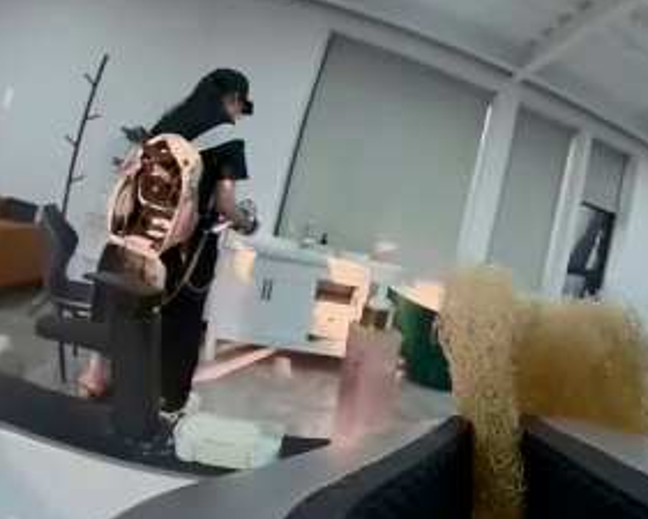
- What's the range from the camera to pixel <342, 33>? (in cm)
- Estimated at 272.0 cm.
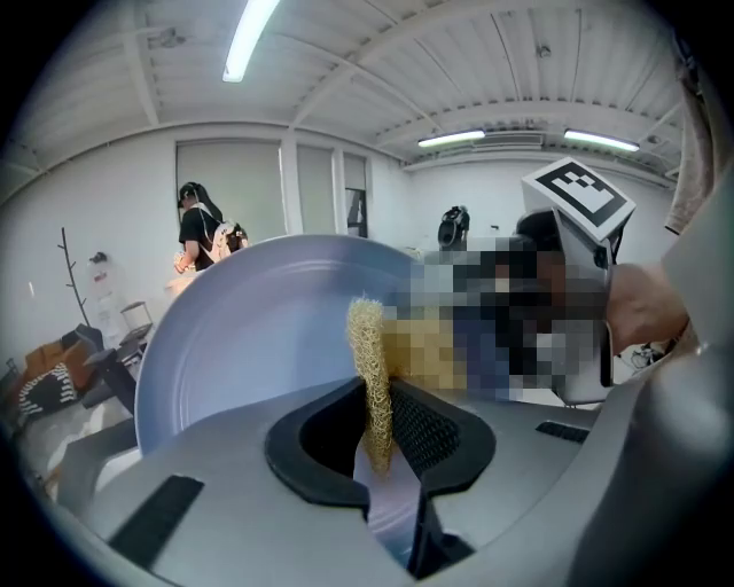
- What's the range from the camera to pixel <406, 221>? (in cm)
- Estimated at 441.4 cm.
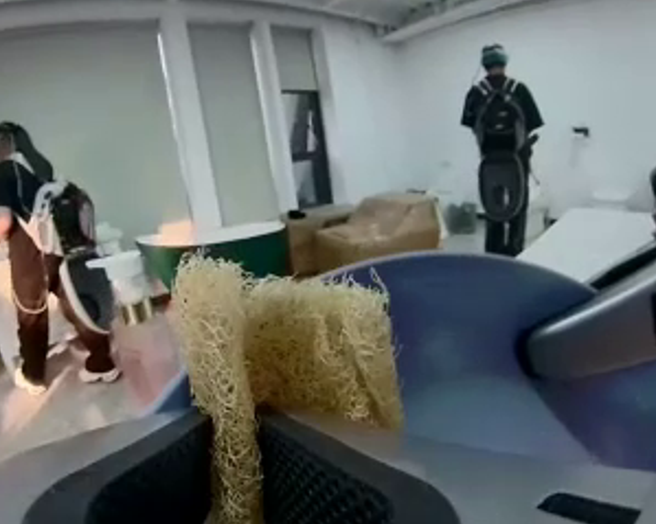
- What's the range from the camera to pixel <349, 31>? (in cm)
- Estimated at 370.0 cm.
